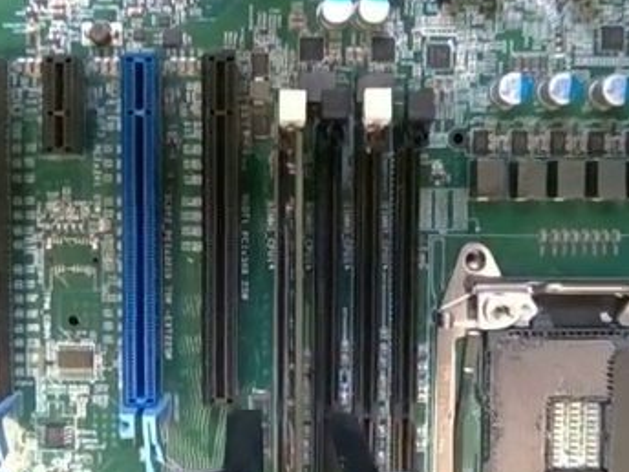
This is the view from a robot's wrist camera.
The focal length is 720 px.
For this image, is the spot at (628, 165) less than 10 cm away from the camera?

Nope

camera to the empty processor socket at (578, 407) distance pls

About 20.1 cm

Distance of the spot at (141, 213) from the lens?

About 18.3 cm

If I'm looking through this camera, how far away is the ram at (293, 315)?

About 19.2 cm

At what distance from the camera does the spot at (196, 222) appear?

About 19.0 cm

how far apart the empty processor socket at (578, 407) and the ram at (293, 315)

About 8.0 cm

